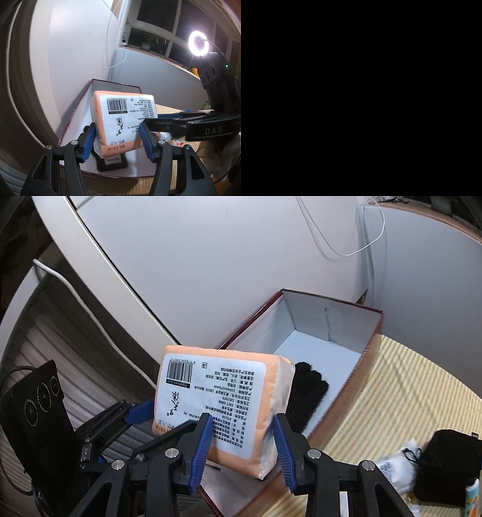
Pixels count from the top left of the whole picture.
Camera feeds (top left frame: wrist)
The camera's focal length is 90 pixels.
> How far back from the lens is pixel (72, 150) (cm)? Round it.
6
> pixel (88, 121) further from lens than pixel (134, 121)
yes
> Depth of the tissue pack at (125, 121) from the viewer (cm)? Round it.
11
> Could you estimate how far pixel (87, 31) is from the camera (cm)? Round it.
18
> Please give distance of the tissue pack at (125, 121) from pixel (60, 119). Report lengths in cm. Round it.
16
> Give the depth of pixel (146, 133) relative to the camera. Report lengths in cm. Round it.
9
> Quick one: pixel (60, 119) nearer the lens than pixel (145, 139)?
no
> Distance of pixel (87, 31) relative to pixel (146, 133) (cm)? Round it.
26
